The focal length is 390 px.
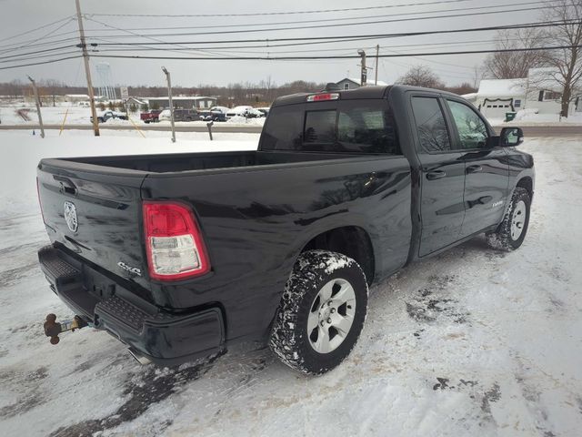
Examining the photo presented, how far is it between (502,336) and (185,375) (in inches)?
94.7

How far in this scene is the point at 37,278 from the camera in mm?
4199

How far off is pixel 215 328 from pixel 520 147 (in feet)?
59.3

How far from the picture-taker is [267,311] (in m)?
2.25

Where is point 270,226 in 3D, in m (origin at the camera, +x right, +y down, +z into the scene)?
(-0.11, 0.04, 2.12)

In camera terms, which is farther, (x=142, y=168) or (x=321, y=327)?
(x=142, y=168)

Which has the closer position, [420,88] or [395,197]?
[395,197]

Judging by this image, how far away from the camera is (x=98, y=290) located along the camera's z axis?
94.2 inches

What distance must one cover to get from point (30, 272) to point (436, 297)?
4.38 m

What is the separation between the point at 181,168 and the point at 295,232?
1967 millimetres

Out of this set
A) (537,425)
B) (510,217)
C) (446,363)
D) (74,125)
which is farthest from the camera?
(74,125)

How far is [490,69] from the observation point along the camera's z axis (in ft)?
249

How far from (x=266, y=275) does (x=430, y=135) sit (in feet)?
7.04

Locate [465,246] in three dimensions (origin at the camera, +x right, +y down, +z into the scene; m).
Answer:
(2.34, 0.37, 5.19)

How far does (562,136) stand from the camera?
22766 mm

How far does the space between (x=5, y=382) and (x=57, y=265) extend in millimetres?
834

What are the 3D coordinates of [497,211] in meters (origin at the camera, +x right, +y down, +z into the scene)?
(2.34, -0.08, 4.38)

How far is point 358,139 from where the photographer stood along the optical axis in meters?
3.35

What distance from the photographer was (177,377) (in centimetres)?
262

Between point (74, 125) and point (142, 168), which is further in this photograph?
point (74, 125)

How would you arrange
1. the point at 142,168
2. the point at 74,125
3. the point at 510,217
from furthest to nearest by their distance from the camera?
the point at 74,125 → the point at 510,217 → the point at 142,168

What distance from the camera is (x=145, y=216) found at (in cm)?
182

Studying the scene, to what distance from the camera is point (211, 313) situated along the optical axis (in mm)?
1958
